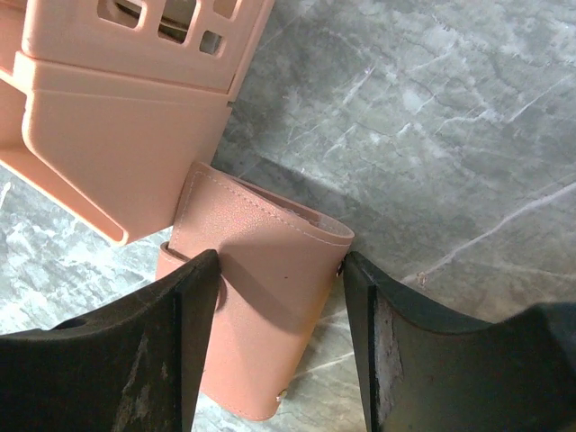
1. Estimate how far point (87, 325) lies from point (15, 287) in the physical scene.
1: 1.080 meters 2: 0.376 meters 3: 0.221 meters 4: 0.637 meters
3
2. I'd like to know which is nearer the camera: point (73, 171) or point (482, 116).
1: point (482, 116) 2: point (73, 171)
2
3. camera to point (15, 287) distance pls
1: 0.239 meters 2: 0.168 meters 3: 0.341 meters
1
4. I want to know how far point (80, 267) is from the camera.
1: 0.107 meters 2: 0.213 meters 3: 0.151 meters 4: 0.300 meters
2
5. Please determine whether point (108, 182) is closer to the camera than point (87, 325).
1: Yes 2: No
2
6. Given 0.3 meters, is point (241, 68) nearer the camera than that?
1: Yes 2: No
1
